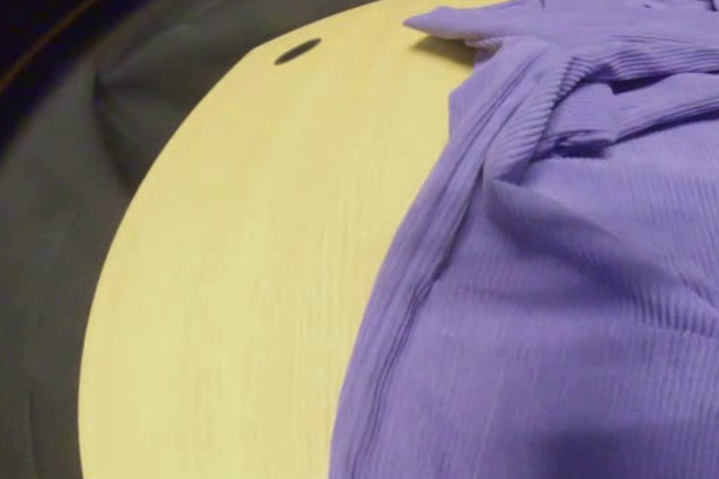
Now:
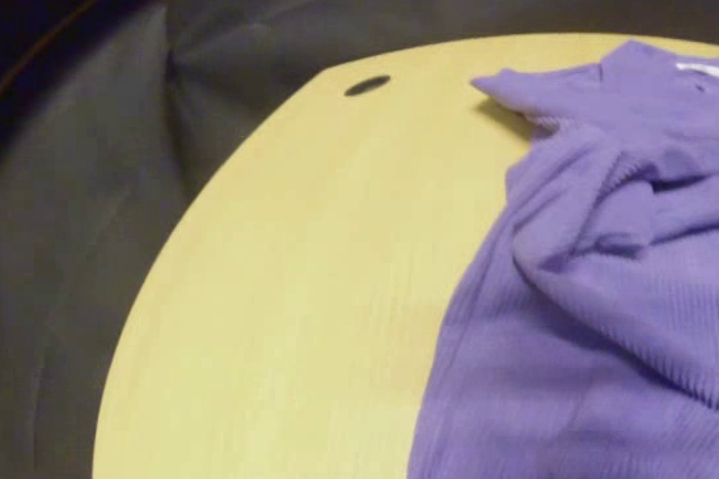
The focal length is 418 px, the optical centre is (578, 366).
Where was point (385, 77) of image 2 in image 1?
[315, 41]
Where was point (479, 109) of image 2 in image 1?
[416, 48]
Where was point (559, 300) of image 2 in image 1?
[524, 215]
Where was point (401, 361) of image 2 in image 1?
[360, 302]
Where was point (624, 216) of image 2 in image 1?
[584, 115]
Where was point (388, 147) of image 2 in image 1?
[324, 99]
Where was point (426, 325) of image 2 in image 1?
[382, 258]
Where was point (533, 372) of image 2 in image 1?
[507, 286]
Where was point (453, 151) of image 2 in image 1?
[393, 88]
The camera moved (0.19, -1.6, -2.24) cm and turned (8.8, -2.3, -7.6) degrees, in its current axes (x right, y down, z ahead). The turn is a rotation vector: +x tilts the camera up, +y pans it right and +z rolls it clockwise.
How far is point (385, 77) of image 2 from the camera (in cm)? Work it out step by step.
Same point in image 1: (315, 41)
Lens distortion: too large to triangulate
Depth by eye ≈ 36.3 cm
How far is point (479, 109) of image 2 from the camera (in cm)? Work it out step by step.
Same point in image 1: (416, 48)
Lens distortion: too large to triangulate
Depth by eye ≈ 30.6 cm
